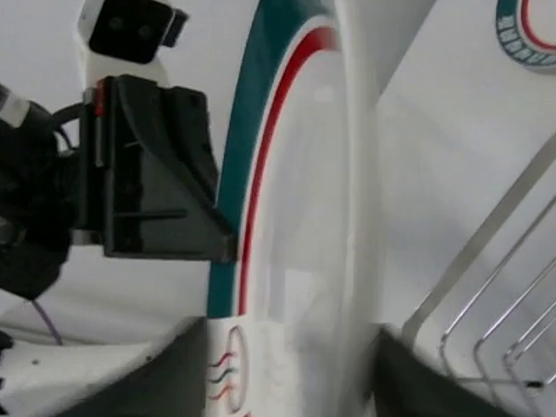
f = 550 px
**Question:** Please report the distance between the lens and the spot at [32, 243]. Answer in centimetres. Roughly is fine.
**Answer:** 39 centimetres.

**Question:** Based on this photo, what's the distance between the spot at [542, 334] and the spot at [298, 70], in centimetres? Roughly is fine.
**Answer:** 31 centimetres.

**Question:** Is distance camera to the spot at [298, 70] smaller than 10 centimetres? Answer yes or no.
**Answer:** No.

